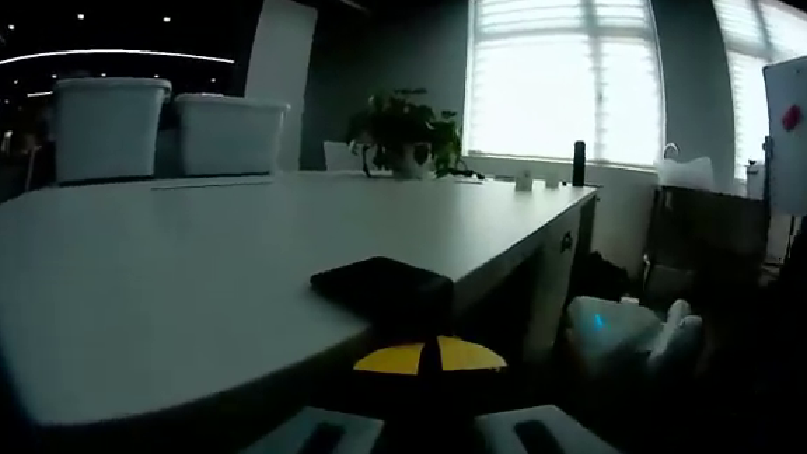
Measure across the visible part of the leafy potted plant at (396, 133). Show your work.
Real size ≈ 38.9 cm
Opposite edges: (348, 133), (458, 133)
Apparent size = 458 - 348 = 110 px
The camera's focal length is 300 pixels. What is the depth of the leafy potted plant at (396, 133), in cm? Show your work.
Distance from the camera = focal length * real size / apparent size = 300 * 38.9 / 110 = 106.1 cm
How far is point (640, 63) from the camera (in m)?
1.718
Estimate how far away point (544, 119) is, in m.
2.226
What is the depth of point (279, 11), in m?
2.445
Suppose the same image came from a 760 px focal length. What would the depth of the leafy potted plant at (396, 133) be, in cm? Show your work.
Distance from the camera = focal length * real size / apparent size = 760 * 38.9 / 110 = 268.8 cm
